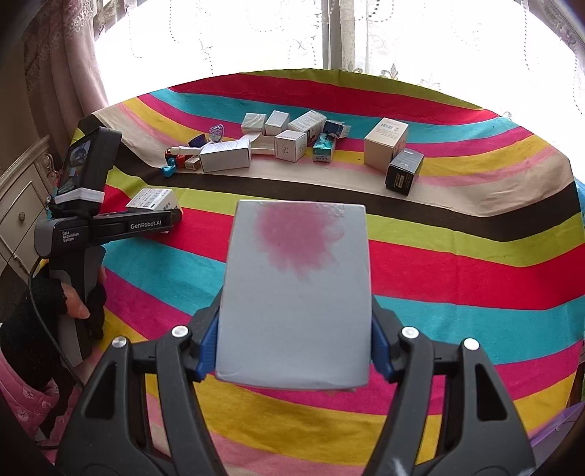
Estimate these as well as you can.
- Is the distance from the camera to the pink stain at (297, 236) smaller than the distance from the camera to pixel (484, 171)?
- Yes.
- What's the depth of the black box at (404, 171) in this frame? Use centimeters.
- That's 26.9 centimeters.
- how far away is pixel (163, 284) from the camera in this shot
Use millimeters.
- Roughly 197 millimeters.
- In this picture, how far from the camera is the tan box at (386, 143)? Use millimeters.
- Maybe 304 millimeters.
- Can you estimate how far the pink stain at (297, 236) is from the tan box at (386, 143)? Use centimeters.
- roughly 27.6 centimeters
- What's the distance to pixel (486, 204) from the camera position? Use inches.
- Around 9.9 inches.
